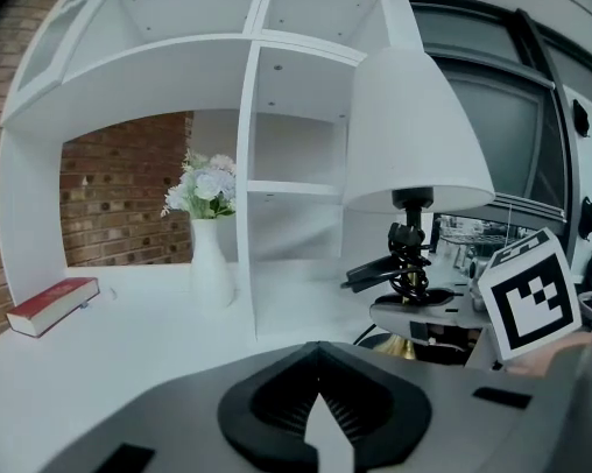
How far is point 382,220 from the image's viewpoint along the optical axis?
12.67 inches

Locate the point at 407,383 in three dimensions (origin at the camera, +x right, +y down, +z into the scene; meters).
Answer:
(0.040, 0.054, 0.044)

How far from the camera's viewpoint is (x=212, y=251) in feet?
1.154

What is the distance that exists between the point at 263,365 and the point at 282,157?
0.529 m

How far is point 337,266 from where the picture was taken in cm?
51.8

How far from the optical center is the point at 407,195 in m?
0.158

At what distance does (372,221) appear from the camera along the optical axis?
35.5 centimetres

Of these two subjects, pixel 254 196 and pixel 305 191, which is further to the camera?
pixel 254 196

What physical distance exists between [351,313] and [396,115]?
1.130ft

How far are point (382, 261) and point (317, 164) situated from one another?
1.321ft

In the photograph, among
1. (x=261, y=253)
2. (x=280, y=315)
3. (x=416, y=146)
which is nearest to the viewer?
(x=416, y=146)

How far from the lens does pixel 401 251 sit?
0.161 metres

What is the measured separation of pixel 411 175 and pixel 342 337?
0.274 m

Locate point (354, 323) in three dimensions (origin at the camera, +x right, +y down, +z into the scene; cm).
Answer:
(11.3, 16.9, 30.5)

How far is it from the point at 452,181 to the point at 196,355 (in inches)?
14.70

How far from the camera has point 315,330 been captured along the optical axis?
29.0 centimetres

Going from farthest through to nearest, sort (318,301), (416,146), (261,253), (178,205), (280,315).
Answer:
(261,253), (318,301), (280,315), (178,205), (416,146)

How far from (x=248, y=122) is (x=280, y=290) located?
0.376 meters

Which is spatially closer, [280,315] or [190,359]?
[190,359]

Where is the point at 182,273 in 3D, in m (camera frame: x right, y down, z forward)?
(-0.309, 0.094, 0.433)

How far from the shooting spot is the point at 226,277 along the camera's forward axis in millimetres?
373

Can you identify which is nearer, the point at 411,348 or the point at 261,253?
the point at 411,348

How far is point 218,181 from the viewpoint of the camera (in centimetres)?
30.0
